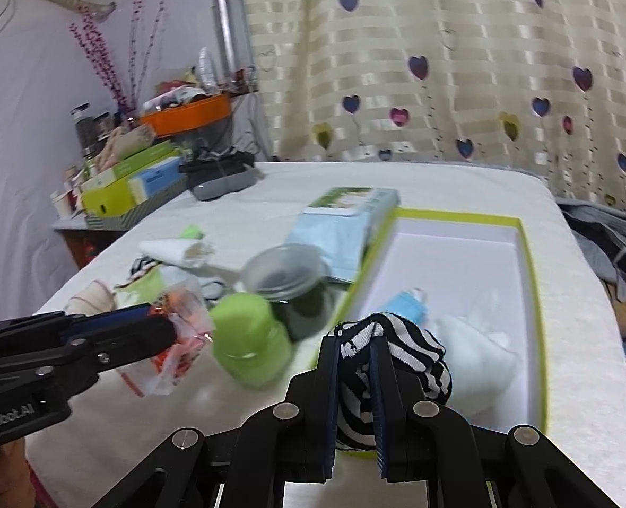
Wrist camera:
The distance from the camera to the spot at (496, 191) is 0.457 m.
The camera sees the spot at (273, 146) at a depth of 0.800 m.
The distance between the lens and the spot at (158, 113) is 0.858 m.
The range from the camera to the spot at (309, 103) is 0.778 m.
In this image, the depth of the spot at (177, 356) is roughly 0.137 m.
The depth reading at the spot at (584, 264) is 0.272 m.
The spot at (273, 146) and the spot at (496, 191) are 0.549 m apart.
